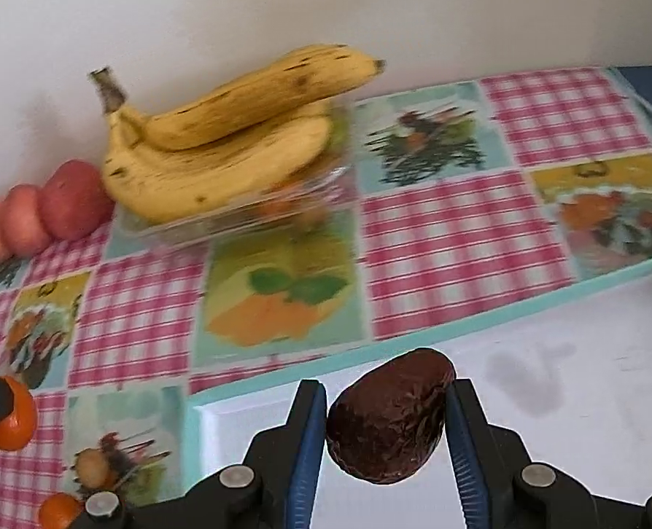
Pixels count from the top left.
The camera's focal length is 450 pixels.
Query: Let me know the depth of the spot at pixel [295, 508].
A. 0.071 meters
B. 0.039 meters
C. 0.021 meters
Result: A.
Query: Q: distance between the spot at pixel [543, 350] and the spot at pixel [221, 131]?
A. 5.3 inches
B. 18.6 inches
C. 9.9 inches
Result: C.
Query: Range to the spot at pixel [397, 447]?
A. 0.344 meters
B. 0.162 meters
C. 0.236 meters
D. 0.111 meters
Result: D.
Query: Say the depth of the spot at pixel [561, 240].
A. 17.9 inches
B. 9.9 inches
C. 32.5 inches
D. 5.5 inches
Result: B.
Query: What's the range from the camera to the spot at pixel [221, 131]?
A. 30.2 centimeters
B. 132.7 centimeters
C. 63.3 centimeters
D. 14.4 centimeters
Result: A.
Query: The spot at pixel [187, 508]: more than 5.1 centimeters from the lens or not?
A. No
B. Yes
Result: B.
